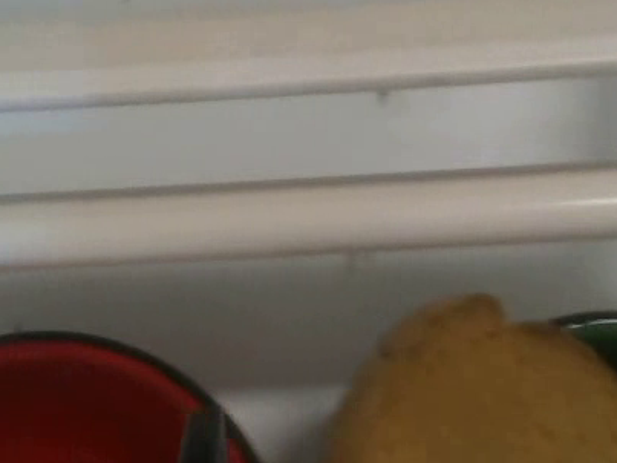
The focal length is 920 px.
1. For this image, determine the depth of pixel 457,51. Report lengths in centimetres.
22 centimeters.
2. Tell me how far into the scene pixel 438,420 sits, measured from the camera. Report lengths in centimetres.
25 centimeters.
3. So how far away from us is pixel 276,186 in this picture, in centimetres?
23 centimeters.
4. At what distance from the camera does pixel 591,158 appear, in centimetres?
37 centimeters.
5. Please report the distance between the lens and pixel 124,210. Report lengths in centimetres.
23 centimeters.
